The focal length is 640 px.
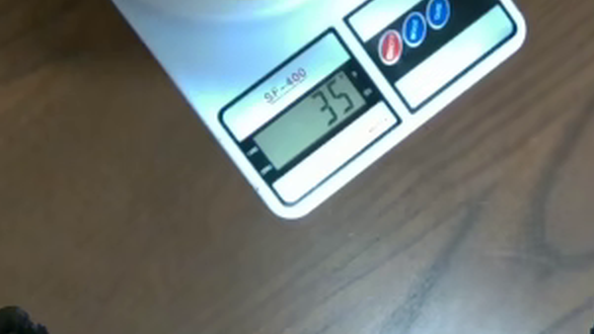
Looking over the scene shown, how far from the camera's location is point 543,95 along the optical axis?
0.32m

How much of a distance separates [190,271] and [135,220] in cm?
3.6

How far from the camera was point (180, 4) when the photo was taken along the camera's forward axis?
0.825ft

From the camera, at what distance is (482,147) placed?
31.6 centimetres

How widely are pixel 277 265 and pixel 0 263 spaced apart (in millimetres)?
130

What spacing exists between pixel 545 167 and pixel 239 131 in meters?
0.15

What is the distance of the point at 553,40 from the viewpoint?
12.52 inches

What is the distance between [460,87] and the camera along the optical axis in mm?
302

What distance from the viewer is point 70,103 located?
0.31 m

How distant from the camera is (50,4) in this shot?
31.3 centimetres

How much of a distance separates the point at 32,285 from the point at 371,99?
181 mm

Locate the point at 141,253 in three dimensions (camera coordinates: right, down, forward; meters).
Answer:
(-0.073, 0.041, 0.311)

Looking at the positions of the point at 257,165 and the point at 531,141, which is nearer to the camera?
the point at 257,165

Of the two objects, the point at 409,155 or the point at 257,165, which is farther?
the point at 409,155

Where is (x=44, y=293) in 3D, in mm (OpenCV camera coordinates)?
(-118, 59, 309)

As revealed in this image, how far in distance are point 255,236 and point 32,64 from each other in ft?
0.45

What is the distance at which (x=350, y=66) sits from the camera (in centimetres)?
29.5

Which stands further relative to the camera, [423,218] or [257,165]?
[423,218]

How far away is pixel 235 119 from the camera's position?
0.29 m

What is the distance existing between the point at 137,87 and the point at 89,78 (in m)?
0.02

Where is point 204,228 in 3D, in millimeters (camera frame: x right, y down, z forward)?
(-44, 29, 312)
